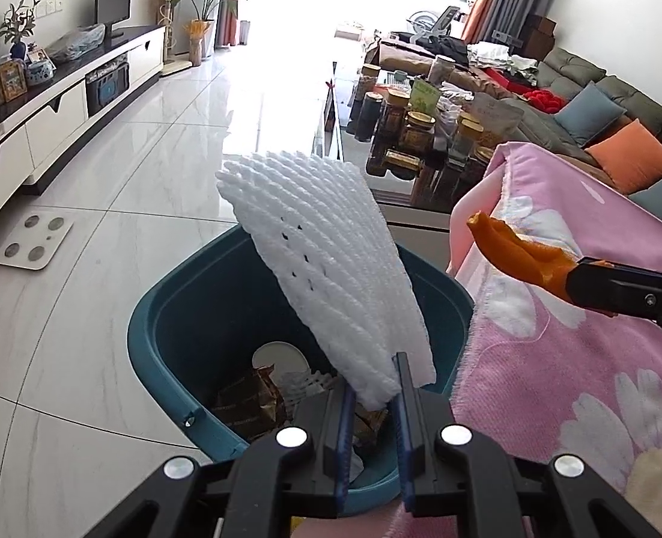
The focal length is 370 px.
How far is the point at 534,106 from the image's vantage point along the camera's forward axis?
6.607 ft

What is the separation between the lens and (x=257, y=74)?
2.550 metres

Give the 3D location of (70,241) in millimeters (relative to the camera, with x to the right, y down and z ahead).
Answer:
(-923, -94, 1064)

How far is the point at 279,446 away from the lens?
0.078m

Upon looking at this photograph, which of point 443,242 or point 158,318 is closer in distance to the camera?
point 158,318

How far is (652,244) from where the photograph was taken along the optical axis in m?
0.296

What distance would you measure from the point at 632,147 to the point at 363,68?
1.447 metres

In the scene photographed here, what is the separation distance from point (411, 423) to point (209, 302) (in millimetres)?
208

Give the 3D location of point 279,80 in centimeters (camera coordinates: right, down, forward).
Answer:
(-42.0, -140.5, 251.4)

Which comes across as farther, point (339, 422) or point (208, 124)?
point (208, 124)

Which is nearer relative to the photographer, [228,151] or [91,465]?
[91,465]

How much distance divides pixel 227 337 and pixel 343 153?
0.758m

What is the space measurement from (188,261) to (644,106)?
2.466 metres

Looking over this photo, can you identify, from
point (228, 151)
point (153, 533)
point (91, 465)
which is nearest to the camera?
point (153, 533)

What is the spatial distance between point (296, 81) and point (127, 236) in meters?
1.974

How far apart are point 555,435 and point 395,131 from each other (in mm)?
1029

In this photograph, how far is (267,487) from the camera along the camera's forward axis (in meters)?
0.065

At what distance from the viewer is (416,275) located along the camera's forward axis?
11.06 inches

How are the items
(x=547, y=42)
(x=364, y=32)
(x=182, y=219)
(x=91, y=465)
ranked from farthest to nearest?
1. (x=364, y=32)
2. (x=547, y=42)
3. (x=182, y=219)
4. (x=91, y=465)

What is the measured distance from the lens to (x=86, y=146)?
1.497 metres

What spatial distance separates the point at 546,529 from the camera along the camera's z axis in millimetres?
52

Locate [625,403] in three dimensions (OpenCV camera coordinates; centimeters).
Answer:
(16.1, 7.6, 14.7)

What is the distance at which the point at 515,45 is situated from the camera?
267.5 cm
